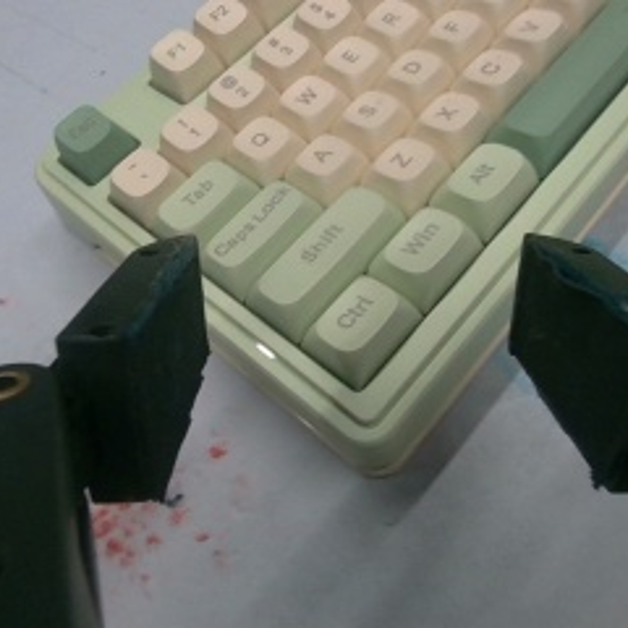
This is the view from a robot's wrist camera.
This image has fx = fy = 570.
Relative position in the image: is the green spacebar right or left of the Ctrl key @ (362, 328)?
Right.

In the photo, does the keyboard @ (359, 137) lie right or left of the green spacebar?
Left.

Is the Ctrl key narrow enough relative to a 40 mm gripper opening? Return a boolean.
True

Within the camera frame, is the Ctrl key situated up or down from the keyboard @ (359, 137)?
Down.

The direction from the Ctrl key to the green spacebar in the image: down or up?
Up.

